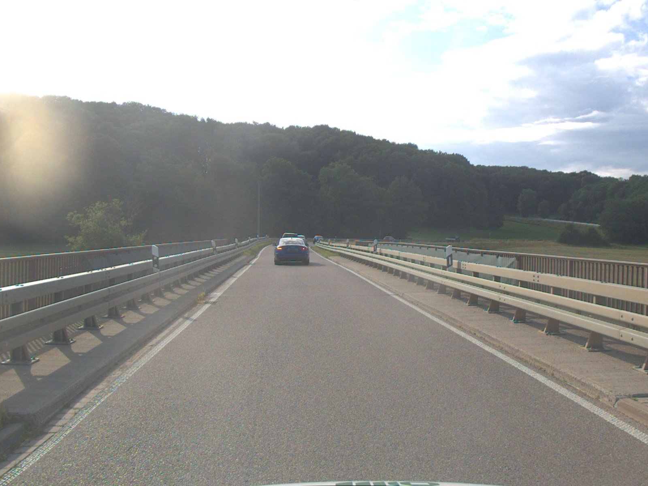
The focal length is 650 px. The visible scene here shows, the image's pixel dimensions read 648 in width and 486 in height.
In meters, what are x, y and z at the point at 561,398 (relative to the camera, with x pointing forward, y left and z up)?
(5.85, -2.15, -1.34)

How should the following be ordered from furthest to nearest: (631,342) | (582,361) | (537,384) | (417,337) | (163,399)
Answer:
(417,337) → (631,342) → (582,361) → (537,384) → (163,399)

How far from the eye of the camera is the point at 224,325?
1046cm

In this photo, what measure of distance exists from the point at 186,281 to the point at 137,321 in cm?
811

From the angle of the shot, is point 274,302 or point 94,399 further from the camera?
point 274,302

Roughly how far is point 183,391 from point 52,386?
1171 mm

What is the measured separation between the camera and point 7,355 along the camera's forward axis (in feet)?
23.6

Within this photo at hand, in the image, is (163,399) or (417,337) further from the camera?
(417,337)

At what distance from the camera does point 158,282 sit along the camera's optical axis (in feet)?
44.9

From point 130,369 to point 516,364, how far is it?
428 centimetres

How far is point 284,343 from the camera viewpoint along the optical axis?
8771 mm

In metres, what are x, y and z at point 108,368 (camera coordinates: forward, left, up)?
(7.33, 2.37, -1.32)

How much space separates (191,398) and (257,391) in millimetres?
602

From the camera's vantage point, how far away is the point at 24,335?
6.68 m

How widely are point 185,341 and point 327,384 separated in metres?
3.25

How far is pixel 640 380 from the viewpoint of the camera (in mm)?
5943

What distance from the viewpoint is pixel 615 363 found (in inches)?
265

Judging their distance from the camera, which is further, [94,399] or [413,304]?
[413,304]

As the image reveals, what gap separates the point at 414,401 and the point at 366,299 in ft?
28.5

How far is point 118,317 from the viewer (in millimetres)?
10719

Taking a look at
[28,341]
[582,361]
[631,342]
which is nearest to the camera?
[582,361]

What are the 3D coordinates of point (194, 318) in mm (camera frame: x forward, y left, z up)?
(11510, 2255, -1248)

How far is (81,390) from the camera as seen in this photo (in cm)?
641
